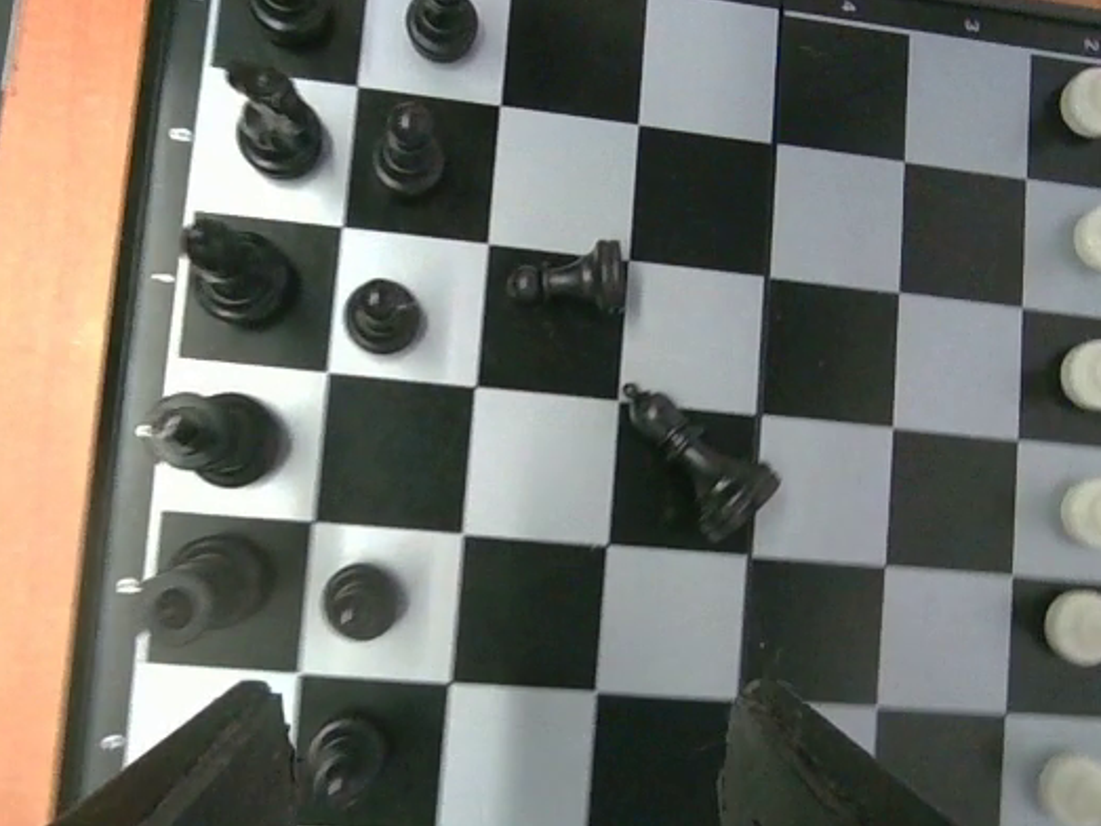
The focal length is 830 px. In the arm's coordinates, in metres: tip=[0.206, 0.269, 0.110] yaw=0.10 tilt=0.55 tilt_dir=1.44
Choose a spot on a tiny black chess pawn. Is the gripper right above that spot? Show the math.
Tiny black chess pawn: pixel (594, 277)
Going straight down, the gripper lands at: (458, 625)
Error right in the picture: about 0.026 m
Error up in the picture: about 0.073 m
Picture right, in the arm's axes = (cos(yaw), sin(yaw)) = (cos(0.10), sin(0.10)) = (0.995, 0.100)
Picture up, in the arm's axes = (-sin(yaw), cos(yaw)) = (-0.100, 0.995)
Move = error right * picture right + error up * picture up = 0.026 * (0.995, 0.100) + 0.073 * (-0.100, 0.995) = (0.019, 0.075) m
Goal = tip + move = (0.206, 0.269) + (0.019, 0.075) = (0.225, 0.344) m
Length of the move = sqrt(0.019^2 + 0.075^2) = 0.077 m
Lined up (within 0.02 m)? 0.077 >= 0.02, so no
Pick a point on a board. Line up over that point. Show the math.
Board: pixel (828, 161)
Going straight down, the gripper lands at: (458, 625)
Error right in the picture: about 0.085 m
Error up in the picture: about 0.105 m
Picture right, in the arm's axes = (cos(yaw), sin(yaw)) = (cos(0.10), sin(0.10)) = (0.995, 0.100)
Picture up, in the arm's axes = (-sin(yaw), cos(yaw)) = (-0.100, 0.995)
Move = error right * picture right + error up * picture up = 0.085 * (0.995, 0.100) + 0.105 * (-0.100, 0.995) = (0.074, 0.113) m
Goal = tip + move = (0.206, 0.269) + (0.074, 0.113) = (0.280, 0.382) m
Length of the move = sqrt(0.074^2 + 0.113^2) = 0.135 m
Already lined up (within 0.02 m)? 0.135 >= 0.02, so no
